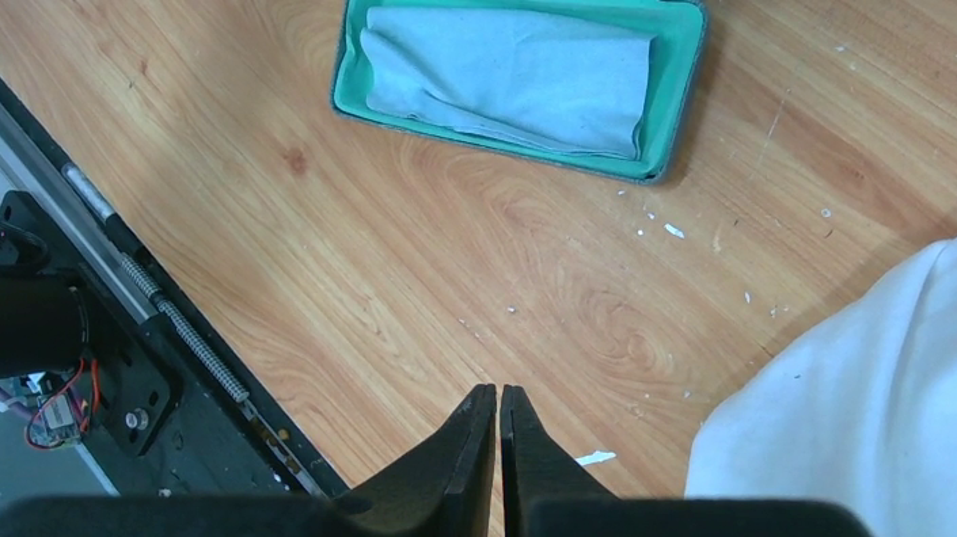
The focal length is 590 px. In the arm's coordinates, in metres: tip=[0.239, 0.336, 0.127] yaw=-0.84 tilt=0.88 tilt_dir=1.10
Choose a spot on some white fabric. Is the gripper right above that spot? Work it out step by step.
White fabric: at (921, 416)
Going straight down, the gripper lands at: (609, 352)
Offset right in the picture ~ 0.100 m
Offset up in the picture ~ -0.005 m
Picture right, in the arm's axes = (cos(yaw), sin(yaw)) = (cos(-0.84), sin(-0.84)) = (0.667, -0.745)
Picture up, in the arm's axes = (-sin(yaw), cos(yaw)) = (0.745, 0.667)
Move = offset right * picture right + offset up * picture up = 0.100 * (0.667, -0.745) + (-0.005) * (0.745, 0.667) = (0.063, -0.078) m
Goal = tip + move = (0.239, 0.336) + (0.063, -0.078) = (0.302, 0.258) m
Length of the move = sqrt(0.063**2 + (-0.078)**2) = 0.100 m
Lined up (within 0.02 m)? 0.100 >= 0.02, so no
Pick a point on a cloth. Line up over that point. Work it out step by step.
Cloth: at (524, 77)
Going straight down, the gripper lands at: (609, 352)
Offset right in the picture ~ -0.034 m
Offset up in the picture ~ 0.114 m
Picture right, in the arm's axes = (cos(yaw), sin(yaw)) = (cos(-0.84), sin(-0.84)) = (0.667, -0.745)
Picture up, in the arm's axes = (-sin(yaw), cos(yaw)) = (0.745, 0.667)
Move = offset right * picture right + offset up * picture up = -0.034 * (0.667, -0.745) + 0.114 * (0.745, 0.667) = (0.062, 0.101) m
Goal = tip + move = (0.239, 0.336) + (0.062, 0.101) = (0.301, 0.437) m
Length of the move = sqrt(0.062**2 + 0.101**2) = 0.119 m
Lined up already (within 0.02 m)? 0.119 >= 0.02, so no
